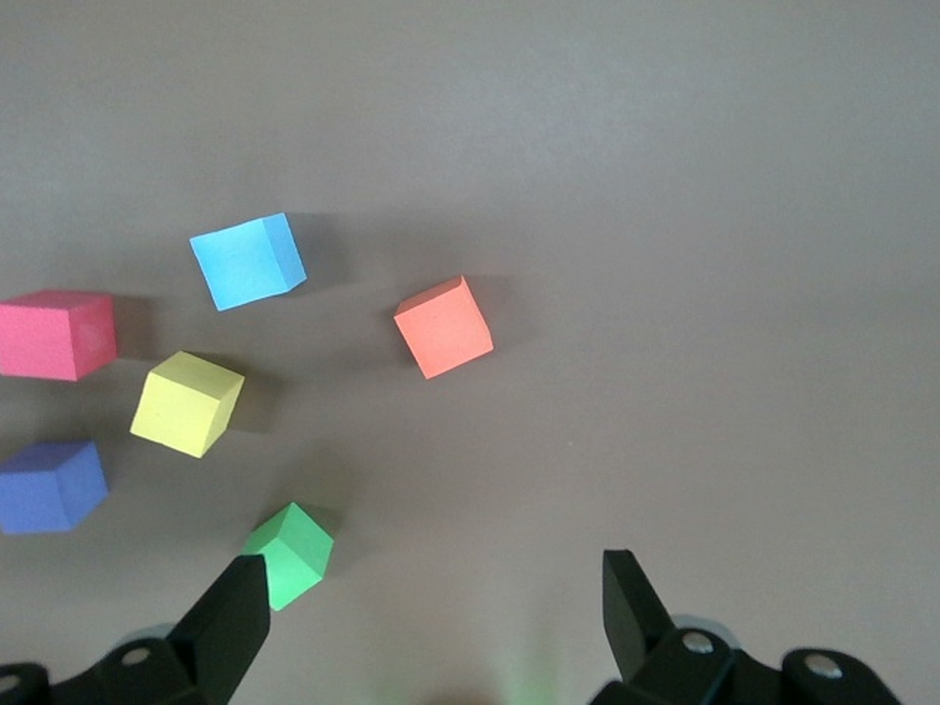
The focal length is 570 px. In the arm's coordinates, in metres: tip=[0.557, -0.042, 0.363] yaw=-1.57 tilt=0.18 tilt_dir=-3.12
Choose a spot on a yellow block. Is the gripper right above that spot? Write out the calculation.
Yellow block: pixel (187, 400)
Where the gripper would land: (453, 316)
Error right in the image ~ -0.226 m
Error up in the image ~ -0.068 m
Image right, in the arm's axes = (cos(yaw), sin(yaw)) = (cos(-1.57), sin(-1.57)) = (0.001, -1.000)
Image up, in the arm's axes = (-sin(yaw), cos(yaw)) = (1.000, 0.001)
Move = error right * image right + error up * image up = -0.226 * (0.001, -1.000) + (-0.068) * (1.000, 0.001) = (-0.068, 0.226) m
Target = tip + move = (0.557, -0.042) + (-0.068, 0.226) = (0.489, 0.184) m
Distance to move = sqrt((-0.068)**2 + 0.226**2) = 0.236 m
Lined up (within 0.02 m)? 0.236 >= 0.02, so no
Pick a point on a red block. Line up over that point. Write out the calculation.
Red block: pixel (56, 334)
Where the gripper would land: (453, 316)
Error right in the image ~ -0.320 m
Error up in the image ~ -0.007 m
Image right, in the arm's axes = (cos(yaw), sin(yaw)) = (cos(-1.57), sin(-1.57)) = (0.001, -1.000)
Image up, in the arm's axes = (-sin(yaw), cos(yaw)) = (1.000, 0.001)
Move = error right * image right + error up * image up = -0.320 * (0.001, -1.000) + (-0.007) * (1.000, 0.001) = (-0.007, 0.320) m
Target = tip + move = (0.557, -0.042) + (-0.007, 0.320) = (0.550, 0.278) m
Distance to move = sqrt((-0.007)**2 + 0.320**2) = 0.320 m
Lined up to begin with (within 0.02 m)? 0.320 >= 0.02, so no
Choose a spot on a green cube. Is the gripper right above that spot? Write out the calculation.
Green cube: pixel (291, 542)
Where the gripper would land: (453, 316)
Error right in the image ~ -0.158 m
Error up in the image ~ -0.217 m
Image right, in the arm's axes = (cos(yaw), sin(yaw)) = (cos(-1.57), sin(-1.57)) = (0.001, -1.000)
Image up, in the arm's axes = (-sin(yaw), cos(yaw)) = (1.000, 0.001)
Move = error right * image right + error up * image up = -0.158 * (0.001, -1.000) + (-0.217) * (1.000, 0.001) = (-0.217, 0.158) m
Target = tip + move = (0.557, -0.042) + (-0.217, 0.158) = (0.340, 0.116) m
Distance to move = sqrt((-0.217)**2 + 0.158**2) = 0.268 m
Lined up (within 0.02 m)? 0.268 >= 0.02, so no
